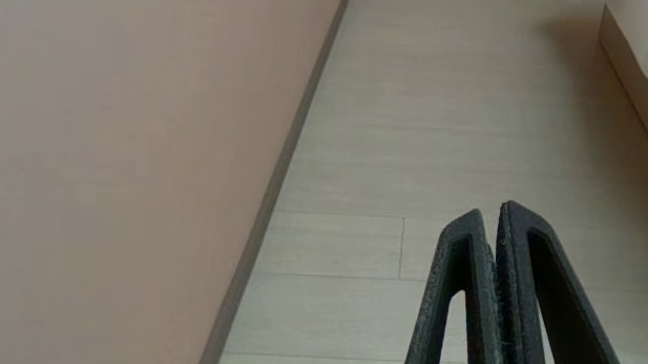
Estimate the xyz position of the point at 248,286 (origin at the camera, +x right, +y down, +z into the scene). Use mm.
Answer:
(-126, 181, 1192)

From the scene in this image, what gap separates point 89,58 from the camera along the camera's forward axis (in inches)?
26.65

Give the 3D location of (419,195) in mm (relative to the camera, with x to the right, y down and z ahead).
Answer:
(200, 29, 1414)

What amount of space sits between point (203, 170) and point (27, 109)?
42.8 centimetres

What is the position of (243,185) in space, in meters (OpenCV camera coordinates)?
(-0.133, 0.008, 1.204)

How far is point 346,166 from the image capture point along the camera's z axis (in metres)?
1.52

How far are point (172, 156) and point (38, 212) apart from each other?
1.007ft

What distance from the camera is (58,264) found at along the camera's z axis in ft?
2.03

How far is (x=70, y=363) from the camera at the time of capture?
636 millimetres

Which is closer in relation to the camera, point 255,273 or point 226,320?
point 226,320

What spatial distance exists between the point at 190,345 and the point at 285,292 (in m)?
0.25

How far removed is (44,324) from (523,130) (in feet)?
4.28

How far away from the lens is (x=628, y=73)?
177.6 centimetres

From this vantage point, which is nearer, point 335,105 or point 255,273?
point 255,273

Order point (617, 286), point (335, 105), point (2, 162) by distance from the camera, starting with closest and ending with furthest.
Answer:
point (2, 162)
point (617, 286)
point (335, 105)

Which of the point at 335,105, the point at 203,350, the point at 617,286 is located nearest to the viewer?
the point at 203,350

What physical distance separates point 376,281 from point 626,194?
61.1 centimetres

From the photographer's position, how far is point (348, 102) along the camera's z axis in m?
1.81

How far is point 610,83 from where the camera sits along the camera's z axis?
189.9cm

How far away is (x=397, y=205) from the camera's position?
1.39m

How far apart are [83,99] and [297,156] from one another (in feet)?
3.01

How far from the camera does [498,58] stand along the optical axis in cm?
206.6

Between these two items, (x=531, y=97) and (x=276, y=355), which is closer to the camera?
(x=276, y=355)
